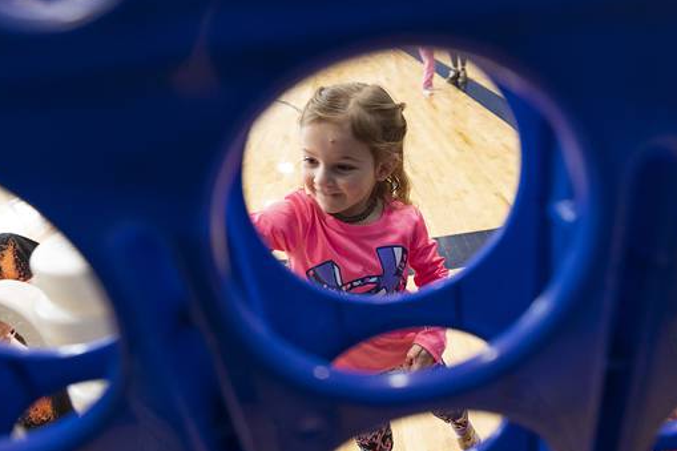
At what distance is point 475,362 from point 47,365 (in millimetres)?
287

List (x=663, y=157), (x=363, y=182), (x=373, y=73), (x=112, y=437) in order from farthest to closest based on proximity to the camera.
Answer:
(x=373, y=73) → (x=363, y=182) → (x=112, y=437) → (x=663, y=157)

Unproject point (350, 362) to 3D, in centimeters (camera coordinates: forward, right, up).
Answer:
(84, 2, -20)

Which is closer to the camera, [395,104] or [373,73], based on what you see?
[395,104]

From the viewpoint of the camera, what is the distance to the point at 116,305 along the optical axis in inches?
8.2

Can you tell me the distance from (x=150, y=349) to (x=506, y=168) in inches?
85.6

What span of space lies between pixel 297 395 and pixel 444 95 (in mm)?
3718

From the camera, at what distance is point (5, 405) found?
38cm

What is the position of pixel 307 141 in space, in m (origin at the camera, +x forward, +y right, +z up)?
(0.74, -0.04, 0.11)

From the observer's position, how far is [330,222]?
2.59 feet

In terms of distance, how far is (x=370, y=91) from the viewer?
0.77 meters

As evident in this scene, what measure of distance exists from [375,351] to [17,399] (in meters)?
0.51

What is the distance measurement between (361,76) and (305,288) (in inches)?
169

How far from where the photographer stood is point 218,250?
0.21 metres

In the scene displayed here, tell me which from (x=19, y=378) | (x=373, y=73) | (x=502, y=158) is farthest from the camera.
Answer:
(x=373, y=73)

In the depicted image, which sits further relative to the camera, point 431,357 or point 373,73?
point 373,73

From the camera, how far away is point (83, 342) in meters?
0.45

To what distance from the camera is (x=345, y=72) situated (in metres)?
4.64

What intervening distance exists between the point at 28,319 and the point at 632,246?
491 mm

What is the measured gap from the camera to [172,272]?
0.21 m

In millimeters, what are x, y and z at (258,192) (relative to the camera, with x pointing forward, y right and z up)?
(2398, -328, 139)

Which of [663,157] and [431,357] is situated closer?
[663,157]

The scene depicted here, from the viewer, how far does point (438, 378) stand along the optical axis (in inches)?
9.3
